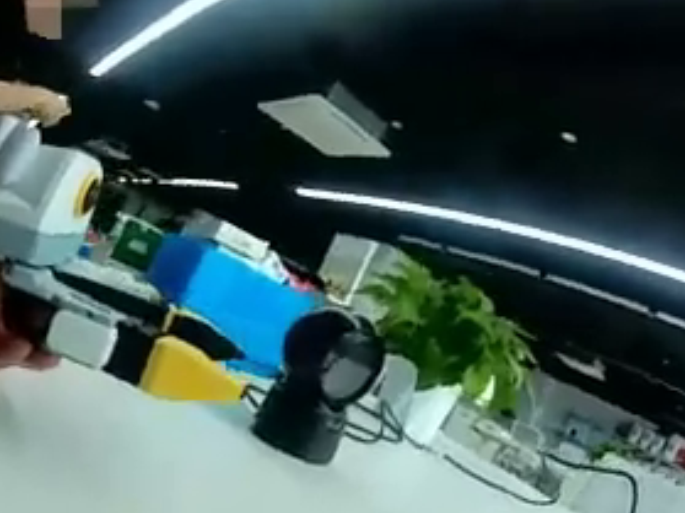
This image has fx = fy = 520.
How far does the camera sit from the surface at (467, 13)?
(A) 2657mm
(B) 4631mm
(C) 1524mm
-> (A)
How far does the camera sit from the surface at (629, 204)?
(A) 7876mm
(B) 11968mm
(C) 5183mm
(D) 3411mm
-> (D)
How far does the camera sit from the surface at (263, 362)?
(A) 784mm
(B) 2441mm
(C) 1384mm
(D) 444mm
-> (A)
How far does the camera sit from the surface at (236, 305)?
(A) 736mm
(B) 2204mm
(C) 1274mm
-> (A)
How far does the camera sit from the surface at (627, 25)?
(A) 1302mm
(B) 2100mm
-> (B)
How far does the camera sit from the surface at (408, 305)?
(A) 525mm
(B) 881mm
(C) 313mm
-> (B)
